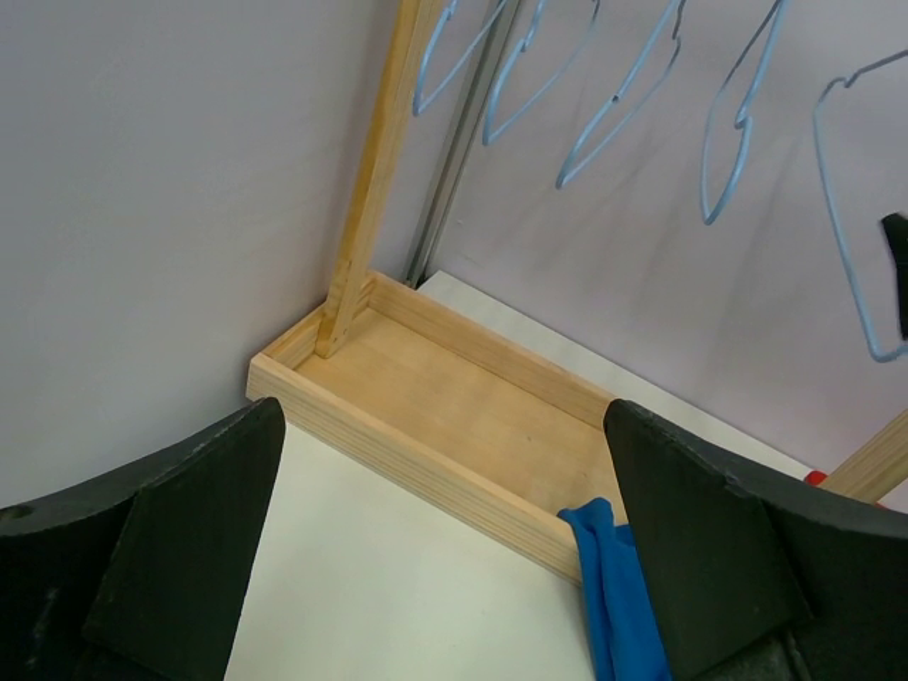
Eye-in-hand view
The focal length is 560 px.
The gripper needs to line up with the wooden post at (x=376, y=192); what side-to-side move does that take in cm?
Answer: left: 7.5
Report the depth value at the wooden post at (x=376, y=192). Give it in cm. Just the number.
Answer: 51.7
